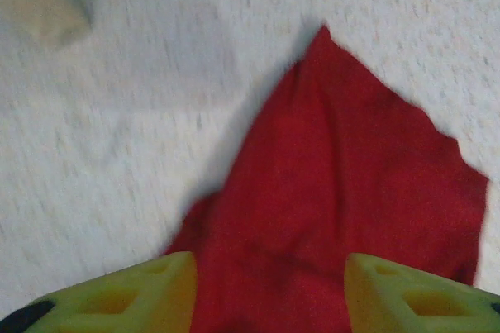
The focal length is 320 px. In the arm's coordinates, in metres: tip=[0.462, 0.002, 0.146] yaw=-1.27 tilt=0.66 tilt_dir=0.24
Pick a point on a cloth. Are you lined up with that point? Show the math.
Cloth: at (344, 169)
Spot straight below the gripper: (261, 238)
Gap right in the picture ≈ 0.058 m
Gap up in the picture ≈ 0.047 m
Picture right, in the arm's axes = (cos(yaw), sin(yaw)) = (cos(-1.27), sin(-1.27)) = (0.296, -0.955)
Picture up, in the arm's axes = (-sin(yaw), cos(yaw)) = (0.955, 0.296)
Move = gap right · picture right + gap up · picture up = 0.058 · (0.296, -0.955) + 0.047 · (0.955, 0.296) = (0.062, -0.041) m
Goal = tip + move = (0.462, 0.002) + (0.062, -0.041) = (0.524, -0.039) m
Length of the move = √(0.062² + (-0.041)²) = 0.074 m
Lined up (within 0.02 m)? 0.074 ≥ 0.02, so no
